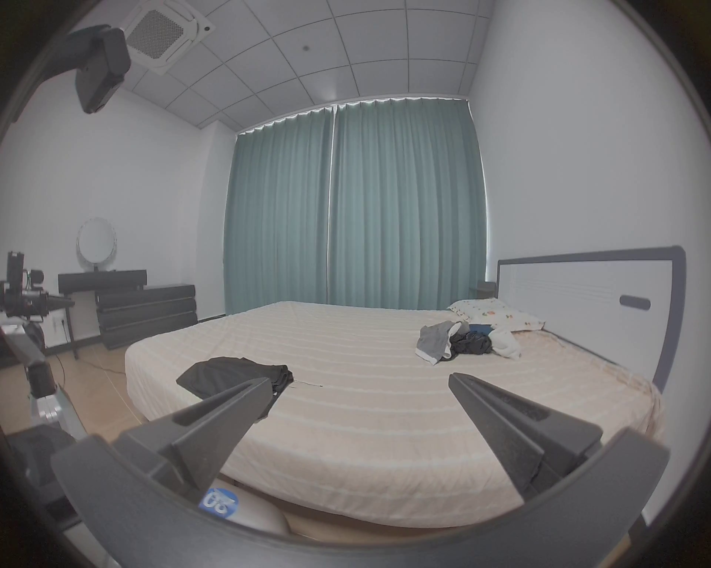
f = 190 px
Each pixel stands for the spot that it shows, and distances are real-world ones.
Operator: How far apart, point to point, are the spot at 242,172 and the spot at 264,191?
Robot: 0.60 metres
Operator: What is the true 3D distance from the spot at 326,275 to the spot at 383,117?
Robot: 2.02 metres
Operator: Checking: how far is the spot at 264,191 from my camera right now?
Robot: 2.22 metres
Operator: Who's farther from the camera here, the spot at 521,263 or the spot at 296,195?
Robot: The spot at 296,195
